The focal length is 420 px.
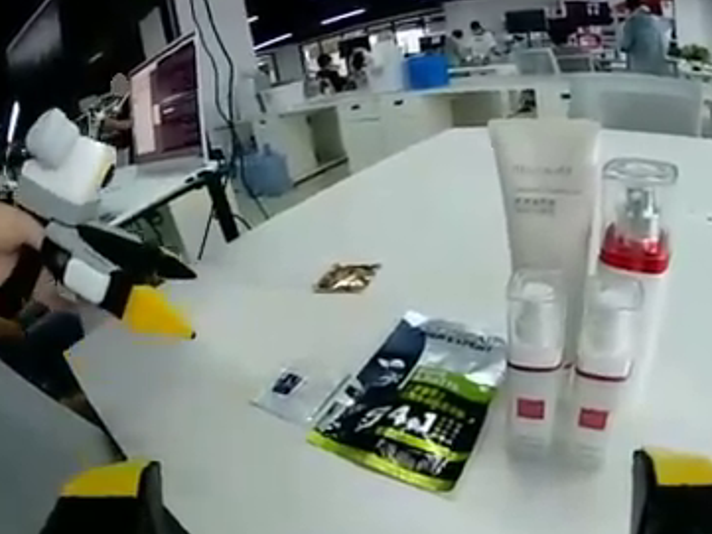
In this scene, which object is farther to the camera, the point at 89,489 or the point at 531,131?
the point at 531,131

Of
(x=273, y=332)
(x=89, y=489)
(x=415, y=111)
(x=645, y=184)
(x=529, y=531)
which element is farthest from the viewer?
(x=415, y=111)

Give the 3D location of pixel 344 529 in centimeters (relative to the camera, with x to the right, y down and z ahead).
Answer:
(-1.0, 15.4, 20.9)

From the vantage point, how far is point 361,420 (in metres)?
0.282

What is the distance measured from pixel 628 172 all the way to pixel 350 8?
6.218m

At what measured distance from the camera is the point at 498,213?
0.558m

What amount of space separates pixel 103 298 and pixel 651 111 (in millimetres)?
1295

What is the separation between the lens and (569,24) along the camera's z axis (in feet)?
11.984

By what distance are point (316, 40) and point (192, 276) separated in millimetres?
6033

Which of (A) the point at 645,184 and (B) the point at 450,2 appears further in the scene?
(B) the point at 450,2

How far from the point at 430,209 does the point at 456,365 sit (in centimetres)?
36.0

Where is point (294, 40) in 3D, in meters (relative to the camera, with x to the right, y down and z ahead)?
(-0.966, -3.334, 5.430)

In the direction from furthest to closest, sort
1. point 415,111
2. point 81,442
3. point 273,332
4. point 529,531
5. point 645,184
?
point 415,111
point 273,332
point 81,442
point 529,531
point 645,184

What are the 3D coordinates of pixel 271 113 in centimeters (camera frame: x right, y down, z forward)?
(-82.5, -145.5, 370.1)

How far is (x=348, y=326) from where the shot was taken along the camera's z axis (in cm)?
40.1

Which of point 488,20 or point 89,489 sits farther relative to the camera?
point 488,20

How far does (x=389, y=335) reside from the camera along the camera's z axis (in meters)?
0.364

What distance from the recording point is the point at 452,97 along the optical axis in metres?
2.853

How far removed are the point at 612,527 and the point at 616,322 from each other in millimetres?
120

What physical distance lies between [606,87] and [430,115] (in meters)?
1.744

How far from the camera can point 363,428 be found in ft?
0.903

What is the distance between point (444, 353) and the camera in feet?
1.062

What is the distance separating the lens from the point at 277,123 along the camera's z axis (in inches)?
145.86
